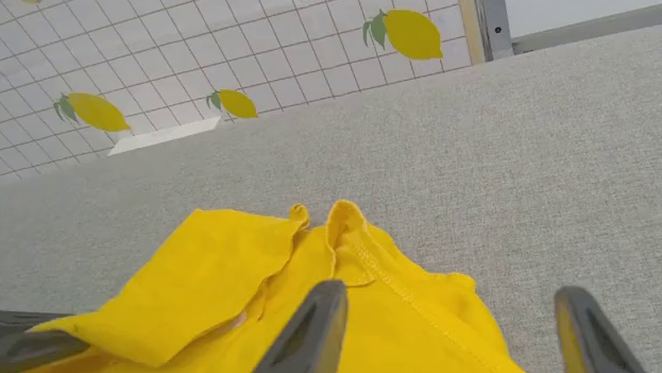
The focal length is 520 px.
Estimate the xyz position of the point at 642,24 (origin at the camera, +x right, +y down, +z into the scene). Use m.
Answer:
(0.603, -0.320, 0.967)

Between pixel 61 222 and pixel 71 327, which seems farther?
pixel 61 222

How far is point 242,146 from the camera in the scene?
1.323 ft

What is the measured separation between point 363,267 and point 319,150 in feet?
0.492

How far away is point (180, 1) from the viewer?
0.907m

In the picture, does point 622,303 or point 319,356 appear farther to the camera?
point 622,303

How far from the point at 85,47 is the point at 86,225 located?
0.700m

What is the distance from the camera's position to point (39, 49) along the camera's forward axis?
1.004 meters

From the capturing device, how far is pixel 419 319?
18.8cm

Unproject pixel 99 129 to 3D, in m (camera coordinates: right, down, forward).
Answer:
(-0.425, -0.103, 1.094)

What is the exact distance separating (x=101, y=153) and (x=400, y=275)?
1017 millimetres

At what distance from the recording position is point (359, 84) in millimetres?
936

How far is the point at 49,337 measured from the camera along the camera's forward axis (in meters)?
0.232

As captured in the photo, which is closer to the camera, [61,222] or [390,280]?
[390,280]

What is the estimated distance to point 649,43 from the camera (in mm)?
340

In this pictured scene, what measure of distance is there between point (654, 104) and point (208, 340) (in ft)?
0.869

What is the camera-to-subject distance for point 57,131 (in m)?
1.109

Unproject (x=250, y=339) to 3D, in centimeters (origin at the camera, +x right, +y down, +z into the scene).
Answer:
(-3.3, 6.3, 22.1)

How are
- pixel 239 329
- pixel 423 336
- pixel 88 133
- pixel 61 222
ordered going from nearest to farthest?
pixel 423 336, pixel 239 329, pixel 61 222, pixel 88 133

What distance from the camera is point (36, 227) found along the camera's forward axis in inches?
15.88

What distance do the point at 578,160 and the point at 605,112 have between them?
5.0 cm

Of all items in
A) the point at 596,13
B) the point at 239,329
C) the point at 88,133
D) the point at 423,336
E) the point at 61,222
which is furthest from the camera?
the point at 88,133

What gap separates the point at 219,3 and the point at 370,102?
0.579 metres
